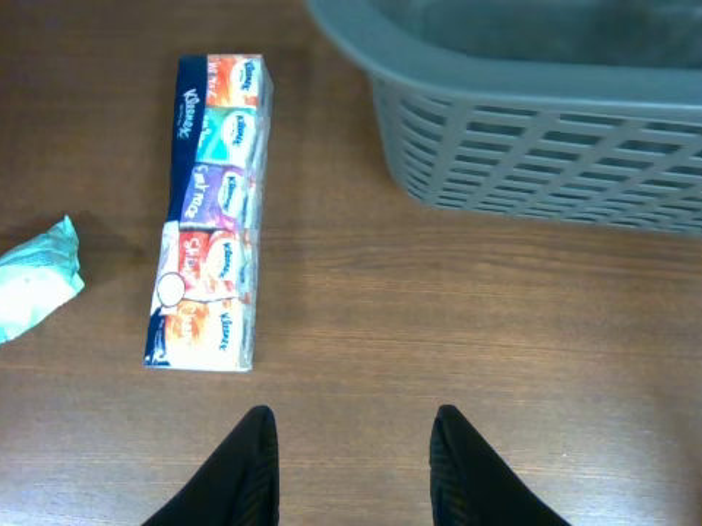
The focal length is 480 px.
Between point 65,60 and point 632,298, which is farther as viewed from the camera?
point 65,60

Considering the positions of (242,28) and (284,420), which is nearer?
(284,420)

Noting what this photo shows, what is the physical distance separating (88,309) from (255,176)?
192 millimetres

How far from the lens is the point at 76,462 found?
40.7 centimetres

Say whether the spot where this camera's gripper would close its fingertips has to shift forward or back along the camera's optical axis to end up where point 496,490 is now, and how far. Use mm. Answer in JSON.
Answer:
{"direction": "back", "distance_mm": 35}

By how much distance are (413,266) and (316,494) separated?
20.9 cm

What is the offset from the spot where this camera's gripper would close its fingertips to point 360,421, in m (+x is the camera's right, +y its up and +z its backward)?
(0.005, -0.100, -0.307)

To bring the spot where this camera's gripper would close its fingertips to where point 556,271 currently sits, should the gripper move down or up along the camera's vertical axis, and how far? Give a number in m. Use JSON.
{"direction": "up", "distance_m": 0.027}

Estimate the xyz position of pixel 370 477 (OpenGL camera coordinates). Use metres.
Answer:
(0.017, -0.178, -0.393)

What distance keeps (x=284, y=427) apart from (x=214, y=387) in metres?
0.070

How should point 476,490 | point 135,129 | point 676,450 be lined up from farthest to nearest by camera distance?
1. point 135,129
2. point 676,450
3. point 476,490

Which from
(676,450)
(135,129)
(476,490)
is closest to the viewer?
(476,490)

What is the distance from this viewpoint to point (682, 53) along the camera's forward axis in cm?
42.3

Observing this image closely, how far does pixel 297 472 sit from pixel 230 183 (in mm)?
245

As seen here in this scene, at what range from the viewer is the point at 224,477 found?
2.61 inches

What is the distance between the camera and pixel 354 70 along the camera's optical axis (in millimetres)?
466

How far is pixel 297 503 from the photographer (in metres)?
0.392

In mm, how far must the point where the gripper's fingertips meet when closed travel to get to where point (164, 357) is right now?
308

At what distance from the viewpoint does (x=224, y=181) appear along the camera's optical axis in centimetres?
38.8

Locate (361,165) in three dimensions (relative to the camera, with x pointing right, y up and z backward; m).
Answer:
(0.011, 0.091, -0.446)

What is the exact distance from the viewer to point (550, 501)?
1.251 feet

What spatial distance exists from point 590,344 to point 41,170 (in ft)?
1.738

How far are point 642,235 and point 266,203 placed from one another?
345 mm

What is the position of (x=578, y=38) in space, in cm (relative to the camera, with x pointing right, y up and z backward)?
(21.2, 21.0, -43.0)

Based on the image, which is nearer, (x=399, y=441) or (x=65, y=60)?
(x=399, y=441)

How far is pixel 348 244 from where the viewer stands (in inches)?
17.01

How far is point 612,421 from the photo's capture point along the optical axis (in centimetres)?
39.1
